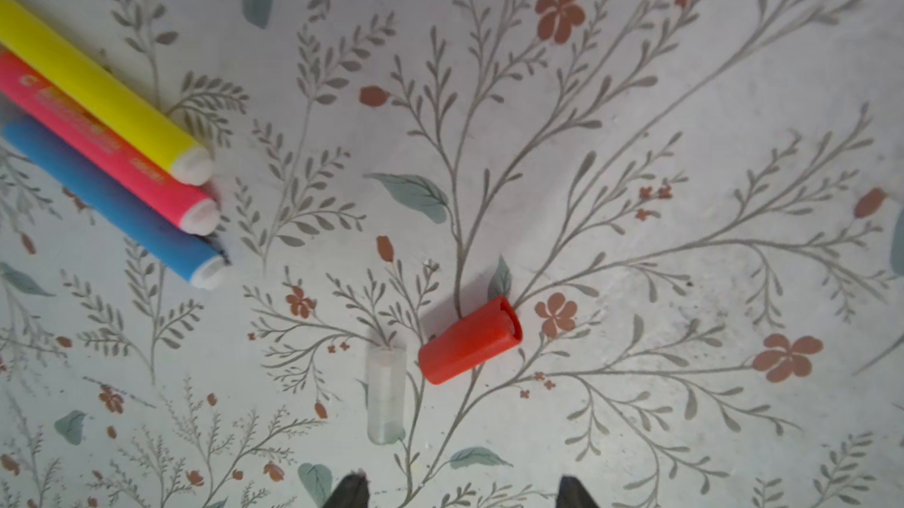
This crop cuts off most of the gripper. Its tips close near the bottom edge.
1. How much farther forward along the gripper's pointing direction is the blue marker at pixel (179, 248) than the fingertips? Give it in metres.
0.09
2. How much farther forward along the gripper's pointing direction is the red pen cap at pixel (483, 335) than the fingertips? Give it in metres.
0.05
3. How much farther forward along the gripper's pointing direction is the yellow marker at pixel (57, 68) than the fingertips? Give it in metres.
0.10
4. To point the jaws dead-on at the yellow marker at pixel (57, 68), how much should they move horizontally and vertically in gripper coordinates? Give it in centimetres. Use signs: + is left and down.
(14, -8)
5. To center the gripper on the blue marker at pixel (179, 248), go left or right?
left
